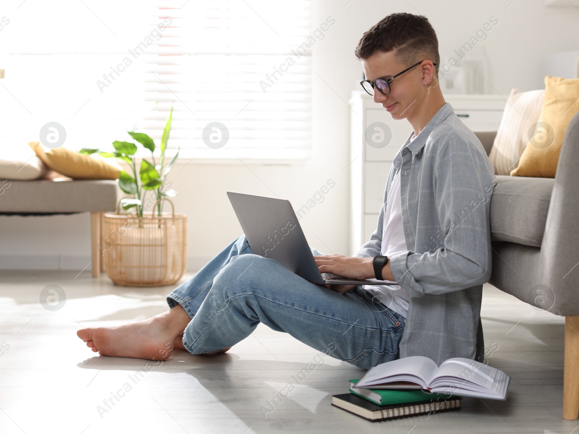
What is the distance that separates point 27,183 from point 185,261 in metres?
0.90

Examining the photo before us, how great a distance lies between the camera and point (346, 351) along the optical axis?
131 cm

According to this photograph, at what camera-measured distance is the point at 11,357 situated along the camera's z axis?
1.57 m

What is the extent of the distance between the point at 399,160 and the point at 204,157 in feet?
7.58

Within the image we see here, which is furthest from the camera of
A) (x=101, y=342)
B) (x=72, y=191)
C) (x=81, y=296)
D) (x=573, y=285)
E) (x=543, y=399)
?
(x=72, y=191)

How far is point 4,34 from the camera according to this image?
345 centimetres

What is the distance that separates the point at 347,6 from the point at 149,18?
118 centimetres

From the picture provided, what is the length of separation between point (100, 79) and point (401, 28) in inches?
103

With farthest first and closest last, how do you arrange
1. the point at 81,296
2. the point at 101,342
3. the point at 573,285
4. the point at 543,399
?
the point at 81,296 > the point at 101,342 > the point at 543,399 > the point at 573,285

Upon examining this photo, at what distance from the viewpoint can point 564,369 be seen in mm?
1122

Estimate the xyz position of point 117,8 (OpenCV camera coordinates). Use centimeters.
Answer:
(-102, -123, 342)

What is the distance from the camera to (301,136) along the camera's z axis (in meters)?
3.51

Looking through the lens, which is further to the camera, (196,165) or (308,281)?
(196,165)

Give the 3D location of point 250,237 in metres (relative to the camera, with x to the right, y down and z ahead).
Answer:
(-0.10, 0.05, 1.45)

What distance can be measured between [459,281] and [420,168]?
0.27 meters

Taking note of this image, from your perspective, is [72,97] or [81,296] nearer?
[81,296]

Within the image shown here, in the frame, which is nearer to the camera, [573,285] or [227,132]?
[573,285]

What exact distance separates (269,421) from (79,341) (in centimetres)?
85

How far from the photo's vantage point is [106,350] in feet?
5.05

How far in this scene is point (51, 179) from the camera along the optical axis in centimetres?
303

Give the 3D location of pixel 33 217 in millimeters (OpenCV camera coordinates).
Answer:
(-1538, 0, 3481)

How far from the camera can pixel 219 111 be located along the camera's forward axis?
3.47 m

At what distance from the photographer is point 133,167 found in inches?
119
